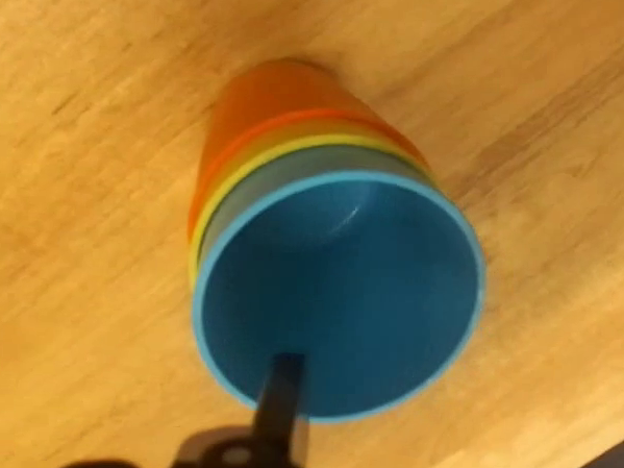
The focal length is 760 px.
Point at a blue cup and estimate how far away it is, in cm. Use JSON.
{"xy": [343, 261], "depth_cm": 26.8}
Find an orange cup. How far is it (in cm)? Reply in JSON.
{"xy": [286, 91], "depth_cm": 23.8}
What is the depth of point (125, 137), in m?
0.29
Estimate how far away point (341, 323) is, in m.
0.24
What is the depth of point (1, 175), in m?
0.29
